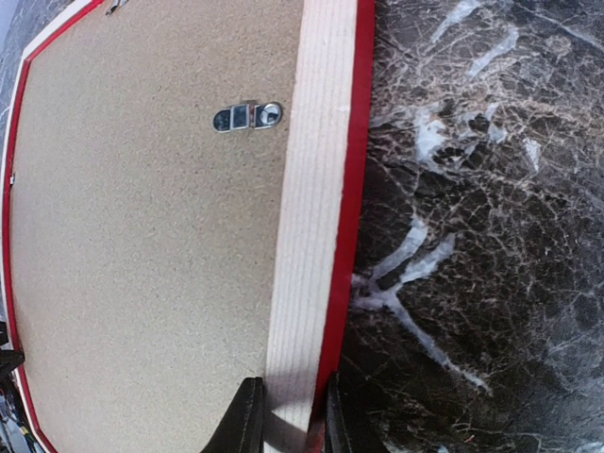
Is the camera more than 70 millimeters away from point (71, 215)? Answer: yes
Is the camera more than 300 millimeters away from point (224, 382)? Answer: no
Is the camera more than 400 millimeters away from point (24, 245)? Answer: no
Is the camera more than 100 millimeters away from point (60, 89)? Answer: yes
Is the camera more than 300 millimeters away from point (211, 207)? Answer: no
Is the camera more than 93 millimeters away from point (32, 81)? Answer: yes
